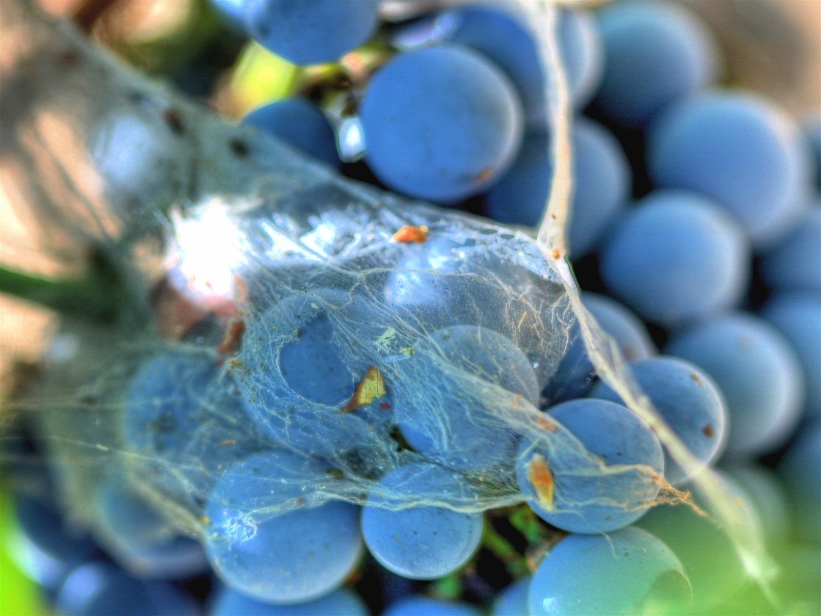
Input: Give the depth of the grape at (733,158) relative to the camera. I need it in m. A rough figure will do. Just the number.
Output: 0.08
